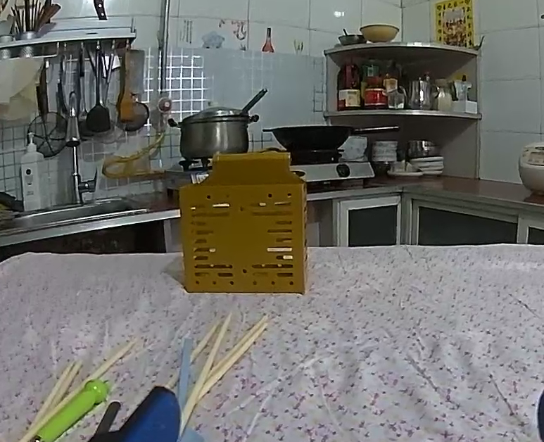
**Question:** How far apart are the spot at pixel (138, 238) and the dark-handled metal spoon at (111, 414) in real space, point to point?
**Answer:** Roughly 1.05 meters.

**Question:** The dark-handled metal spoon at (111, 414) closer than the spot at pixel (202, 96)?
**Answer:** Yes.

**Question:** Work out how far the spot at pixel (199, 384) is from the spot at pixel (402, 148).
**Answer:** Roughly 2.05 meters.

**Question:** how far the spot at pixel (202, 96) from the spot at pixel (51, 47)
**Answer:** Roughly 0.69 meters.

